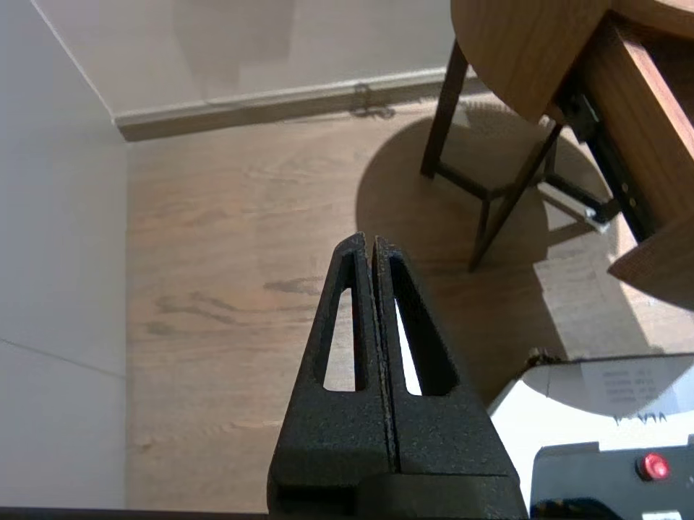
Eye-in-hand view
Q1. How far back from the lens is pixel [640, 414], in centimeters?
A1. I'd estimate 55.5 cm.

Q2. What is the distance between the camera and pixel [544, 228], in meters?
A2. That's 0.963 m.

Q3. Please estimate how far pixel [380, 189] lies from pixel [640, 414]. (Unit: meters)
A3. My estimate is 0.623 m.

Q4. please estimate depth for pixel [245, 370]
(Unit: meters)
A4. Roughly 0.863 m from the viewpoint.

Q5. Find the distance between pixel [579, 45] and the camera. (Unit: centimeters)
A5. The camera is 40.5 cm from pixel [579, 45].

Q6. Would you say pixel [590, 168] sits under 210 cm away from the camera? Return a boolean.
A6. true

